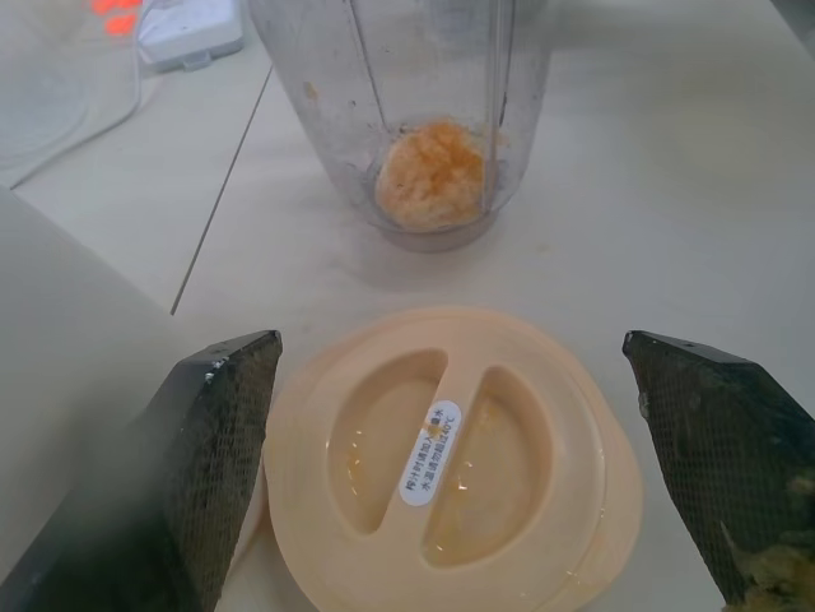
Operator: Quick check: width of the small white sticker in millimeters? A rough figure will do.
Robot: 12
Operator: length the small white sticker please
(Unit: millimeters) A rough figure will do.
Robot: 38
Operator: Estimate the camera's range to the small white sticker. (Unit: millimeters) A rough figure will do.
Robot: 170
